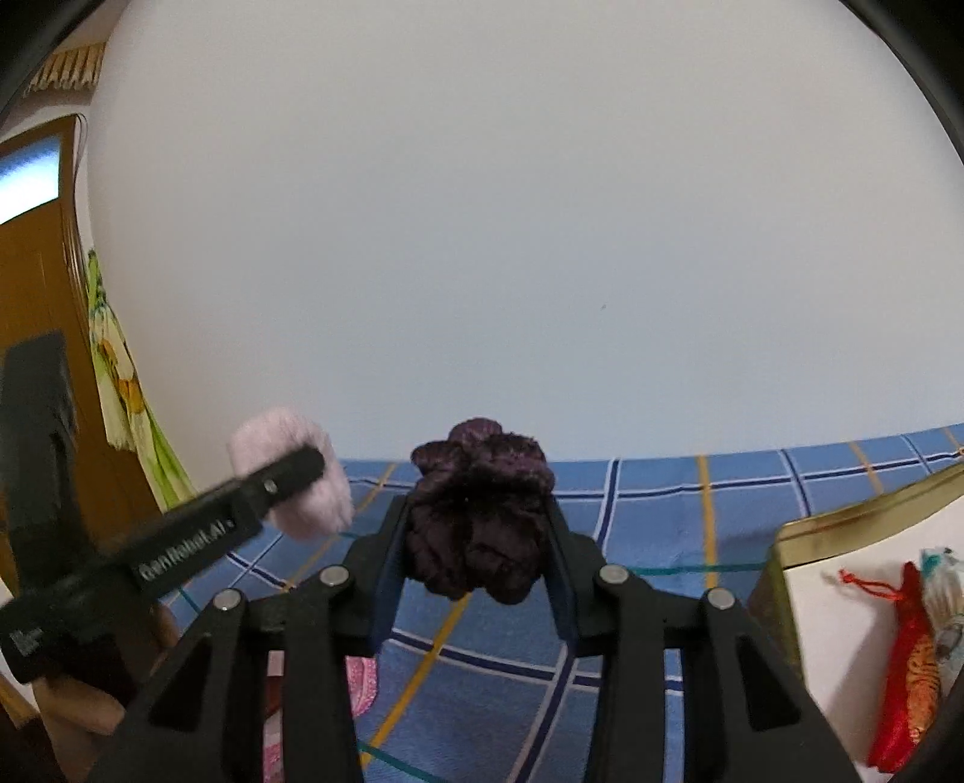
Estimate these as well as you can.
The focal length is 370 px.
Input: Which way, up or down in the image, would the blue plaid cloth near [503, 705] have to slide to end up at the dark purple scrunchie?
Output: up
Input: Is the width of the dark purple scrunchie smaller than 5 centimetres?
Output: yes
